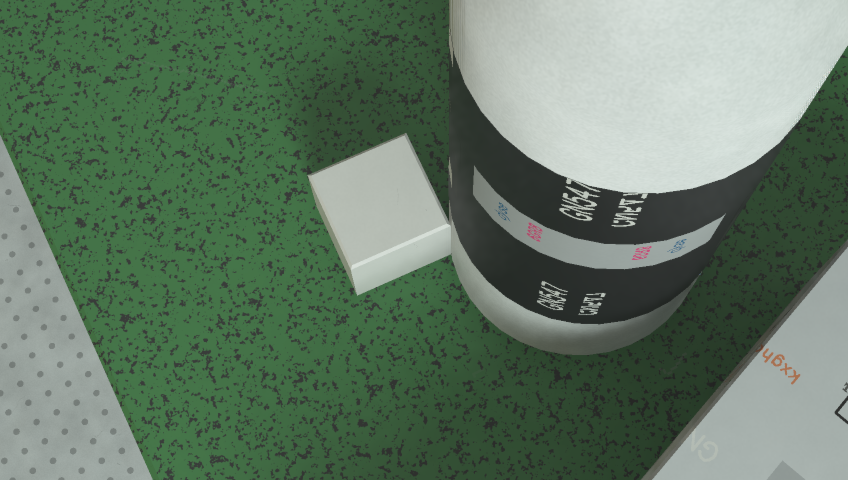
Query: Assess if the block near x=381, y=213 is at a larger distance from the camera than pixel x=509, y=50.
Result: yes
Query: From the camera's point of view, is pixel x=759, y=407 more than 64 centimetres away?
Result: no
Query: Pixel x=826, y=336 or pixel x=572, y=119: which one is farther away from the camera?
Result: pixel x=826, y=336
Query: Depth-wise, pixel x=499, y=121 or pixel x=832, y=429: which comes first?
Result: pixel x=499, y=121
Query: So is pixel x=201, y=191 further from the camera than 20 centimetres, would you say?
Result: yes
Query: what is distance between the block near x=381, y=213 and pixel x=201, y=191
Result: 6.6 centimetres
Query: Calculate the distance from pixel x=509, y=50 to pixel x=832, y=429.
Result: 15.0 centimetres
